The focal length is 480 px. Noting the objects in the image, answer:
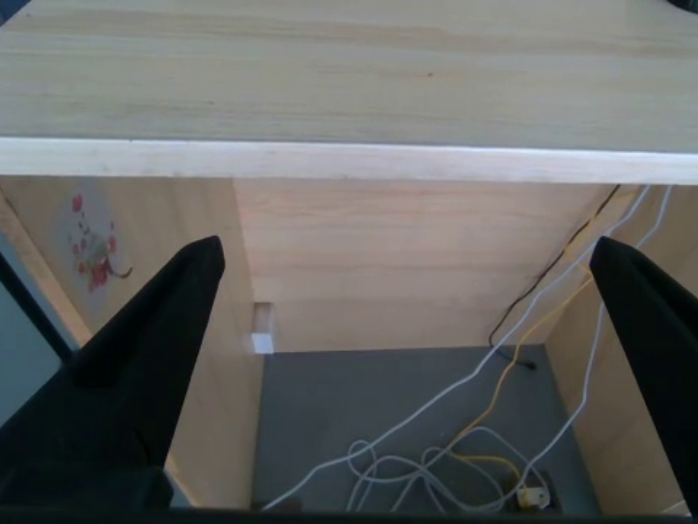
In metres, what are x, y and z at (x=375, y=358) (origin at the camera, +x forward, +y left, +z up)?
(1.185, -0.066, -0.242)

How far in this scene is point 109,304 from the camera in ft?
1.231

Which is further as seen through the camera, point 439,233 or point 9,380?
point 9,380

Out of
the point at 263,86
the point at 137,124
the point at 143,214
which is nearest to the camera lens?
the point at 137,124

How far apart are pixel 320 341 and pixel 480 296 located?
1.307 feet

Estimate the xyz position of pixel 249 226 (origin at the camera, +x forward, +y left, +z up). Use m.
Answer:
(0.887, 0.182, 0.064)

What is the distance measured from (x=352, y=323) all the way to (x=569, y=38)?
88.8 centimetres

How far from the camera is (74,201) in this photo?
0.323 metres

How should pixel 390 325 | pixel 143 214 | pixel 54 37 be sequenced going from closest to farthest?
pixel 54 37 → pixel 143 214 → pixel 390 325

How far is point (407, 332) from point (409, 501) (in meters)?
0.373

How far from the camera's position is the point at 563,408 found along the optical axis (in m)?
1.122

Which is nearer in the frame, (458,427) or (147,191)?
(147,191)

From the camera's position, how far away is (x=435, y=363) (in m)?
1.180

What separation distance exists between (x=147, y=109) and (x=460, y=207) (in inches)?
28.45

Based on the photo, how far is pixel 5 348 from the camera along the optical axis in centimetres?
122.8

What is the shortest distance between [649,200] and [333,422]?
0.787 metres

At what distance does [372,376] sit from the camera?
1155 millimetres

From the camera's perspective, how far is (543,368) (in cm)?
117.9

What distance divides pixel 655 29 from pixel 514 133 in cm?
18.8

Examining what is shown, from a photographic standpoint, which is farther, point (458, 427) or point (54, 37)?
point (458, 427)

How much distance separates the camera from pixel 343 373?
115.7 centimetres

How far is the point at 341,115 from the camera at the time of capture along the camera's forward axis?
23.2 centimetres

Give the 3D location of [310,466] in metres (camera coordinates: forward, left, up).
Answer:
(1.025, 0.083, -0.440)
